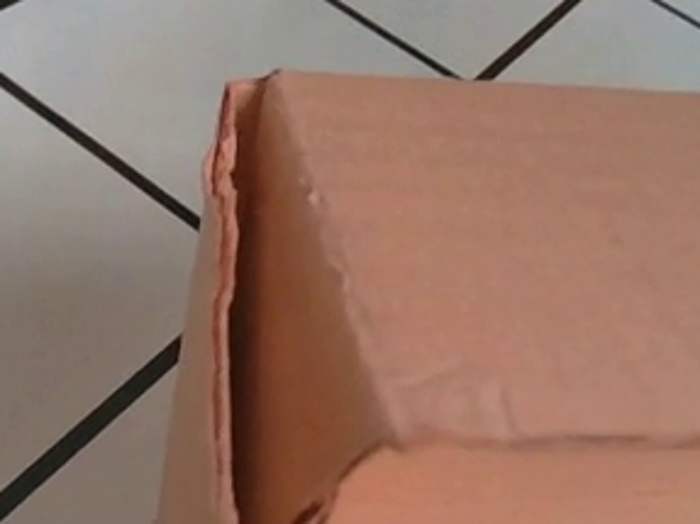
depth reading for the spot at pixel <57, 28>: 24.2 cm
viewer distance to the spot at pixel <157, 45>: 25.0 cm
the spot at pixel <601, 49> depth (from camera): 31.7 cm
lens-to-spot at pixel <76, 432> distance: 16.8 cm
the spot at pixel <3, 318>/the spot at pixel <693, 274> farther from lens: the spot at pixel <3, 318>
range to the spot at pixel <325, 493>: 5.3 cm
